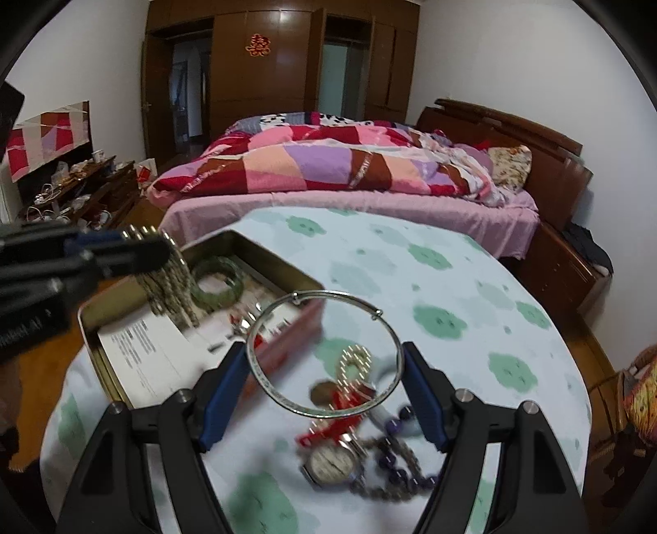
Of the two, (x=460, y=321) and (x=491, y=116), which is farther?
(x=491, y=116)

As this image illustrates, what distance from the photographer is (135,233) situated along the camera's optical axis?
4.25 inches

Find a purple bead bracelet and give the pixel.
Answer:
(398, 476)

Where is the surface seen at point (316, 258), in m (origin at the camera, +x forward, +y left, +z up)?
(0.319, 0.005, 0.027)

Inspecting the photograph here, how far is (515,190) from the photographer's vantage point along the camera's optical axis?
1132mm

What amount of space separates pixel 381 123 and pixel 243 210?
71.15 inches

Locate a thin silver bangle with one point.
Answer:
[324, 353]

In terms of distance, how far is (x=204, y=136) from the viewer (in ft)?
11.76

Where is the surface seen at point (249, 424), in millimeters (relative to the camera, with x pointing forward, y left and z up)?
(162, 53, -109)

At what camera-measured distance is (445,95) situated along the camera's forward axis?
6.566 feet

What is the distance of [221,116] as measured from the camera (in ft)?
8.11

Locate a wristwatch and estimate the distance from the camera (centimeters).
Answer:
(330, 462), 13.4 centimeters

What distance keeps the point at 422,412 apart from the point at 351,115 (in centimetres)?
371.5

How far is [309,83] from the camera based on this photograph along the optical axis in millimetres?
2350

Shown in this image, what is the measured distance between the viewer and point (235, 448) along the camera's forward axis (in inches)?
5.72

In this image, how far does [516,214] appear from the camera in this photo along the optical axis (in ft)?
3.41

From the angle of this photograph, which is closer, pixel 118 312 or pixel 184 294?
pixel 184 294

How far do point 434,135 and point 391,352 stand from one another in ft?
7.37

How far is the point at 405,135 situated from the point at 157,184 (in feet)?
4.31

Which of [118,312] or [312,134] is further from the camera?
[312,134]
